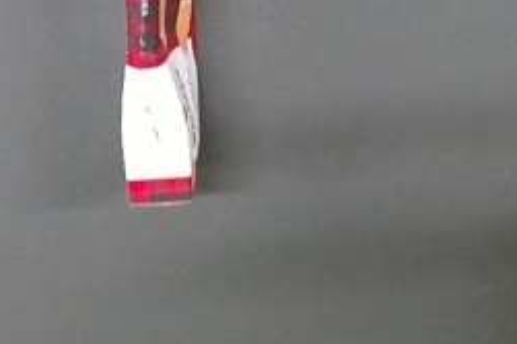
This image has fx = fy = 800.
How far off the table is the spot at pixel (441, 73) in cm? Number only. 0.0
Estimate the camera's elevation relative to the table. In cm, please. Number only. 58.2
